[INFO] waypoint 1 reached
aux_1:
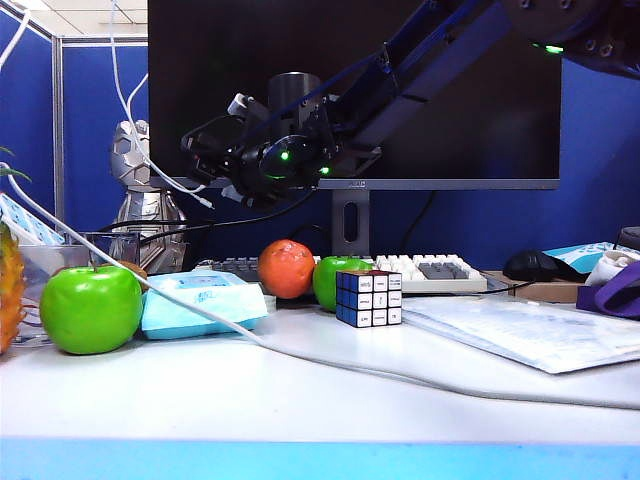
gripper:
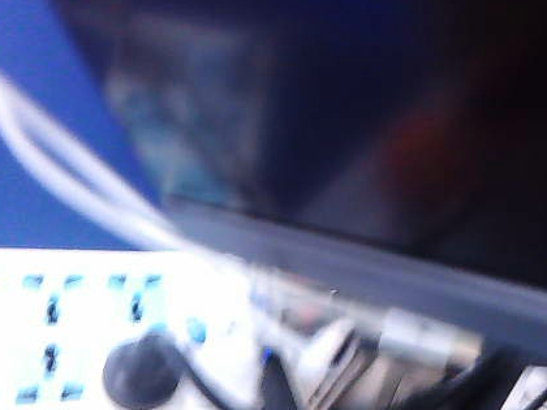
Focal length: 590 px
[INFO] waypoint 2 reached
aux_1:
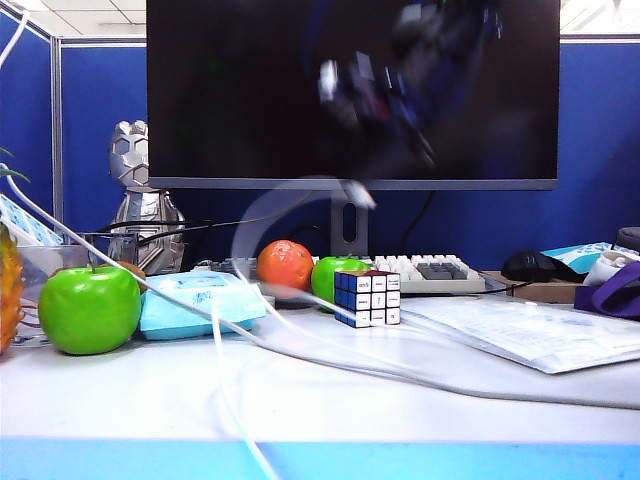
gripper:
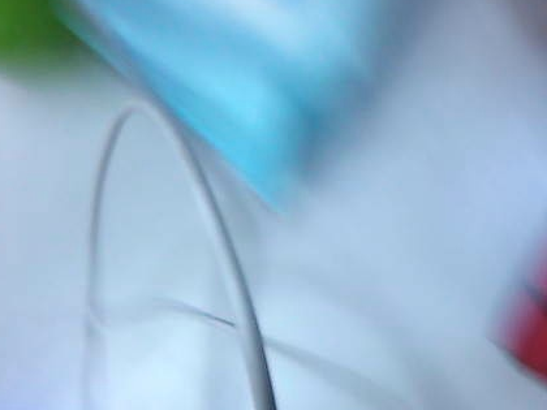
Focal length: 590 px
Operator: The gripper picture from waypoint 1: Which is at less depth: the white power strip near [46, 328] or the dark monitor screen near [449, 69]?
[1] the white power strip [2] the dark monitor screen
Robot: 2
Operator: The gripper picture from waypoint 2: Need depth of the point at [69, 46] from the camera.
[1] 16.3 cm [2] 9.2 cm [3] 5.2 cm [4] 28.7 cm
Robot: 4
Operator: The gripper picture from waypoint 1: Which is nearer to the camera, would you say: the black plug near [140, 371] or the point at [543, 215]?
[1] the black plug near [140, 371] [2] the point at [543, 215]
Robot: 2
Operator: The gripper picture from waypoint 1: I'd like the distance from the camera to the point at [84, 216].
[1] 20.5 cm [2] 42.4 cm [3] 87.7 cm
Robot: 2
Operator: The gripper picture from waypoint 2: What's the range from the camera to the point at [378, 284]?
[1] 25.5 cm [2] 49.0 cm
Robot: 1
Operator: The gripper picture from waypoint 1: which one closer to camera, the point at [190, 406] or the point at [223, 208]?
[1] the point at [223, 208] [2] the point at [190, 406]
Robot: 1
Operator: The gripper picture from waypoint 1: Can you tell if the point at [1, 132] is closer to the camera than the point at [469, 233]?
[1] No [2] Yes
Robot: 1
